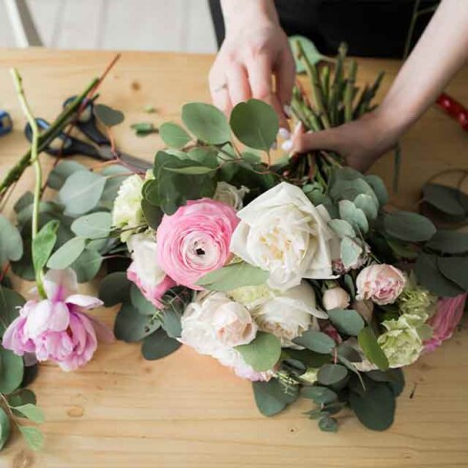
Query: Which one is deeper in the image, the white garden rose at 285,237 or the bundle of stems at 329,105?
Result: the bundle of stems
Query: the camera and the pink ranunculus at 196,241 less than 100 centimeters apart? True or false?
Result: true
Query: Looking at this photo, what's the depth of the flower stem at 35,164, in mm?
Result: 1011 millimeters
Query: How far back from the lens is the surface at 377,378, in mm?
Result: 875 millimeters
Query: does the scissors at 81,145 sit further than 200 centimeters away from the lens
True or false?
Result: false
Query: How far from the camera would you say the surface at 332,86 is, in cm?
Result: 106.5 centimeters
